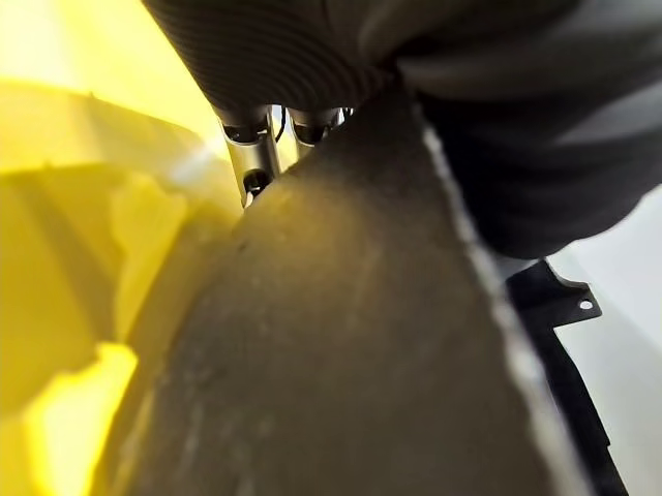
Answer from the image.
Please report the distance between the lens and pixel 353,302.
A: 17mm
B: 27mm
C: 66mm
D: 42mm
C
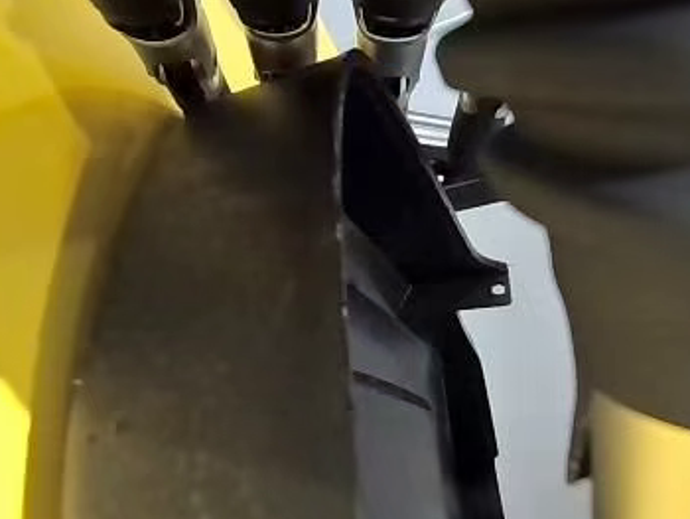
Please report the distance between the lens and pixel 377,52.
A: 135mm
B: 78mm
A
